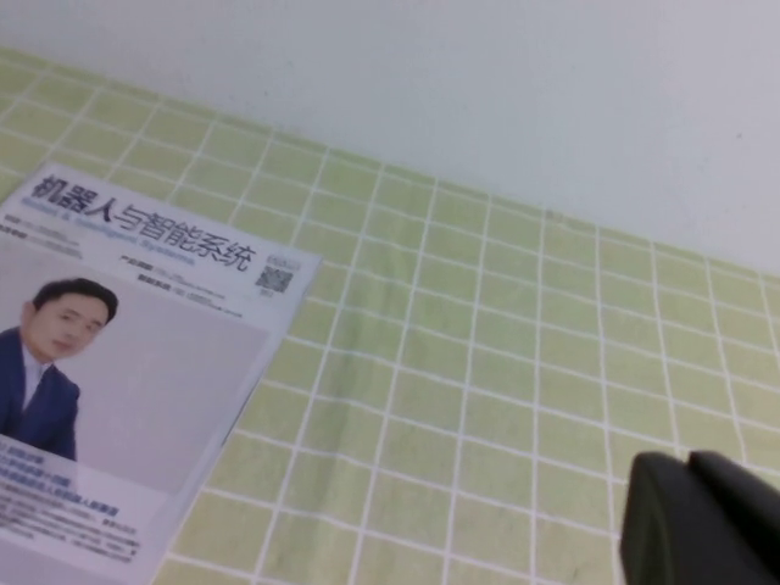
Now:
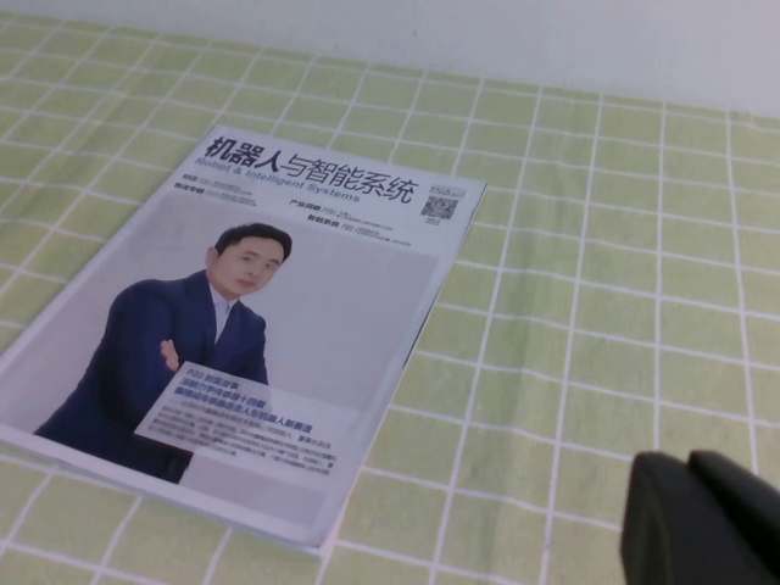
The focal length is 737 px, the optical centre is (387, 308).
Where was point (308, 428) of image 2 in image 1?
[114, 511]
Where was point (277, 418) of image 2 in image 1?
[81, 499]
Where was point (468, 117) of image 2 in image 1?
[312, 185]
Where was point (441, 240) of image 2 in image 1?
[273, 313]
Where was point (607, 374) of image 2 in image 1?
[414, 462]
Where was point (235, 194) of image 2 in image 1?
[61, 243]
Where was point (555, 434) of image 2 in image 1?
[360, 521]
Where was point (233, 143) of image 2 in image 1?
[64, 184]
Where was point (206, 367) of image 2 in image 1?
[10, 438]
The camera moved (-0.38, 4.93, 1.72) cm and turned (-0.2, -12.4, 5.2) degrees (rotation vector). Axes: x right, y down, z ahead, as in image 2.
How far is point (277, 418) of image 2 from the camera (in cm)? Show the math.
Match in image 1: (81, 499)
Lens distortion: small
Without the rotation = (81, 499) rotated by (0.2, 12.4, -5.2) degrees = (272, 503)
Shift in y = 503 - 418 = 85 px
Pixels from centre = 503 - 308 = 195 px
Depth = (focal length · move down - pixels from centre · move ahead) / shift = (737 · 4.93 - 195 · 1.72) / 85 = (3633.41 - 335.4) / 85 = 3298.01 / 85 = 38.8 cm
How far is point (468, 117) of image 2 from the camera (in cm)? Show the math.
Match in image 1: (312, 185)
Lens distortion: small
Without the rotation = (312, 185) rotated by (0.2, 12.4, -5.2) degrees = (461, 182)
Shift in y = 182 - 117 = 65 px
Pixels from centre = 182 - 308 = -126 px
Depth = (focal length · move down - pixels from centre · move ahead) / shift = (737 · 4.93 - (-126) · 1.72) / 65 = (3633.41 - (-216.72)) / 65 = 3850.13 / 65 = 59.2 cm
